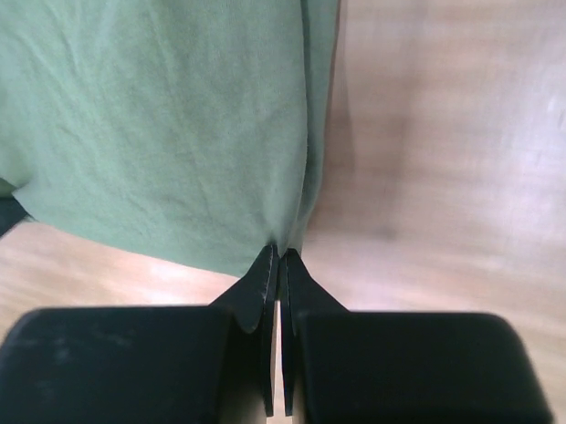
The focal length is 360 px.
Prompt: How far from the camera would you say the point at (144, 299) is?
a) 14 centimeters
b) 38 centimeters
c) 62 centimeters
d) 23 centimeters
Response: d)

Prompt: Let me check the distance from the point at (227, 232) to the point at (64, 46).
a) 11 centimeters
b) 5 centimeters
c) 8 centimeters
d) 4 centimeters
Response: a)

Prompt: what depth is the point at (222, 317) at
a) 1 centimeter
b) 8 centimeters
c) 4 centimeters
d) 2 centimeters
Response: c)

